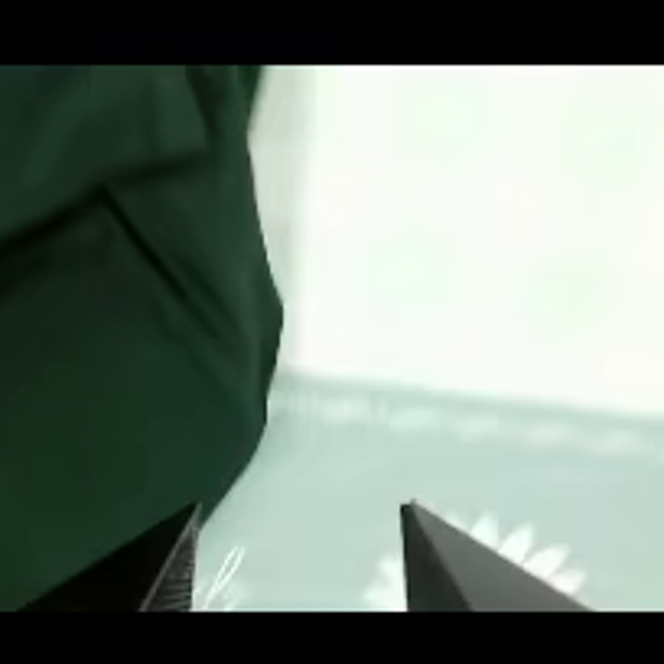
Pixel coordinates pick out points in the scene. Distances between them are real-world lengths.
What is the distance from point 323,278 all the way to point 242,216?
72mm

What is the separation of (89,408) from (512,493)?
0.23 metres

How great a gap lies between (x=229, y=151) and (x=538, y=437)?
0.22 m

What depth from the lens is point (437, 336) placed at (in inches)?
15.46

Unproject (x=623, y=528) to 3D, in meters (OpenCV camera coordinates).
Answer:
(0.159, 0.108, 0.410)

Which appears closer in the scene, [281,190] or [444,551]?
[444,551]

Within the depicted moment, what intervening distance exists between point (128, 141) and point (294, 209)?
9.4 cm

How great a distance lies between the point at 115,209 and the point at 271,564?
0.692 ft

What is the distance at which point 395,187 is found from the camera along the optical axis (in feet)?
1.25

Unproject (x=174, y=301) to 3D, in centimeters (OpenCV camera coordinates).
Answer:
(-7.1, -1.4, 33.3)

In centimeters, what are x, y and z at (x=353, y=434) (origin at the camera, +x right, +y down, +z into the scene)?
(1.1, 5.5, 40.0)

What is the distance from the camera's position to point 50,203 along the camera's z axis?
0.32 meters

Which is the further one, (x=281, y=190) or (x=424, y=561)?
(x=281, y=190)

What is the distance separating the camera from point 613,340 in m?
0.40

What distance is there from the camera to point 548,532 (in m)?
0.41

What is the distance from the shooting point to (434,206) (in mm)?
382

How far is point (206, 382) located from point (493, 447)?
6.33 inches

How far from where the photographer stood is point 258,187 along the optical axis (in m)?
0.38

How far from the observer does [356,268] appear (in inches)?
15.19

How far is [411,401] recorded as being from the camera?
0.40m
